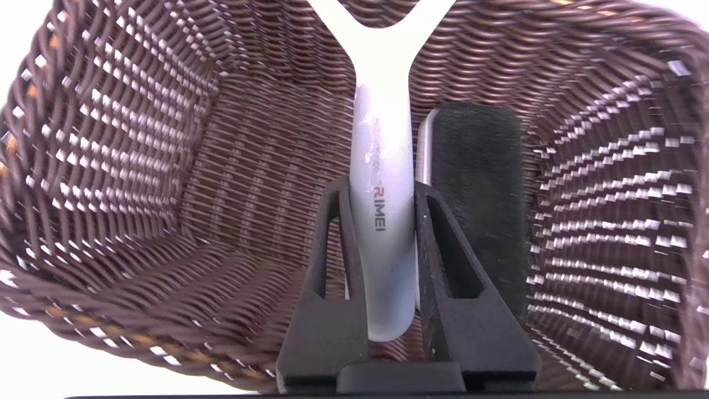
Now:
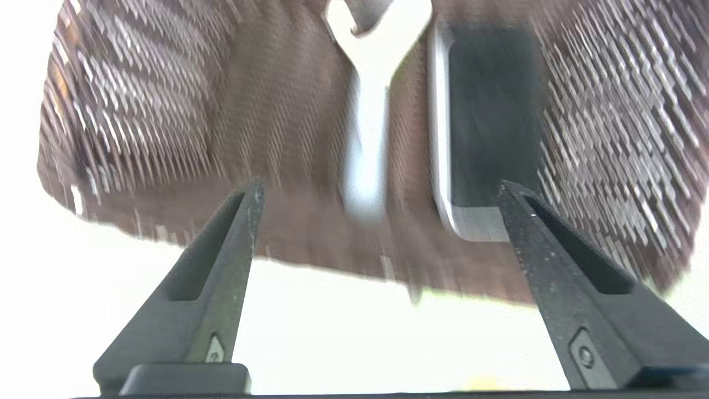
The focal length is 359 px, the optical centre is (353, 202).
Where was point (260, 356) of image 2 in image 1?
out of view
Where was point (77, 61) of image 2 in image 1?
[30, 113]
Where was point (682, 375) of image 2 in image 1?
on the gripper
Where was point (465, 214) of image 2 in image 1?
hidden
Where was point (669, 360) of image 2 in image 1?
on the gripper
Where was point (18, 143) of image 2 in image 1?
out of view
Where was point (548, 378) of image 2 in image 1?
out of view
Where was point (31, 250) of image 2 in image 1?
out of view
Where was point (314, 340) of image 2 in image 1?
out of view
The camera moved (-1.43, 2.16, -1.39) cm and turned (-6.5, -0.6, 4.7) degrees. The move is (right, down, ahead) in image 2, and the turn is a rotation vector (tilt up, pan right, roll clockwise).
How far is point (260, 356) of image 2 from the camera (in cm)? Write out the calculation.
In image 1: out of view, so can't triangulate
Depth ≈ 24.9 cm
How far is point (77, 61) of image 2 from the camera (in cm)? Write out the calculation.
In image 1: (30, 113)
Lens distortion: small
Without the rotation = (30, 113) rotated by (6.5, 0.6, -4.7) degrees = (19, 97)
Parallax in x = 19 - 77 = -58 px
Pixels from centre = 19 - 353 = -334 px
Depth = (focal length * move right - pixels from centre * move ahead) / parallax = (359 * (-1.43) - (-334) * (-1.39)) / (-58) = (-513.37 - 464.26) / (-58) = -977.63 / (-58) = 16.9 cm
